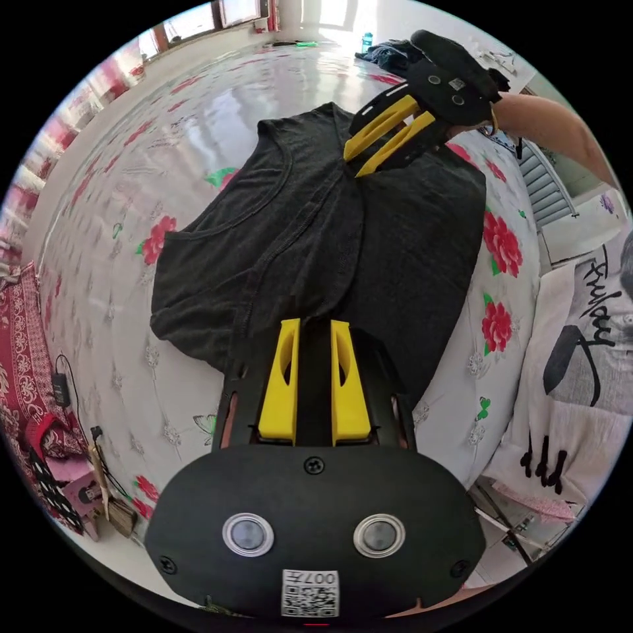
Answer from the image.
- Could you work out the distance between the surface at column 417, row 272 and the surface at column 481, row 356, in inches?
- 6.5 in
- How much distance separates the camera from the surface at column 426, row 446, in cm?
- 19.1 cm
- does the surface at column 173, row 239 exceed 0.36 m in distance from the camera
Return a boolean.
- false
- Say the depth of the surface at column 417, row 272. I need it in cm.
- 19.3 cm
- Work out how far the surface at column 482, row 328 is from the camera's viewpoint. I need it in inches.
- 8.2 in
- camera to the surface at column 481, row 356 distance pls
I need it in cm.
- 20.5 cm
